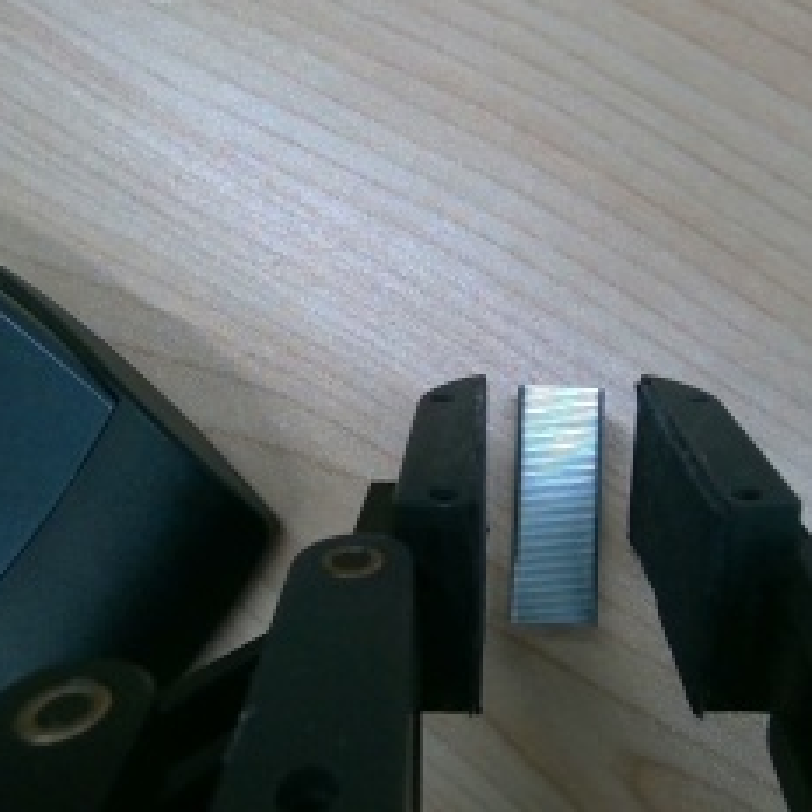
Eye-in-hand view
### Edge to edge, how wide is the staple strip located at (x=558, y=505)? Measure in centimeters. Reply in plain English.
The real-world width of the staple strip located at (x=558, y=505) is close to 1.2 cm.

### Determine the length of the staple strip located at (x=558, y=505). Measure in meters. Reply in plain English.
The longest measurement of the staple strip located at (x=558, y=505) is around 0.035 m.

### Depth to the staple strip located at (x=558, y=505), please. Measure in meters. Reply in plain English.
The staple strip located at (x=558, y=505) lies at roughly 0.112 m from the camera.

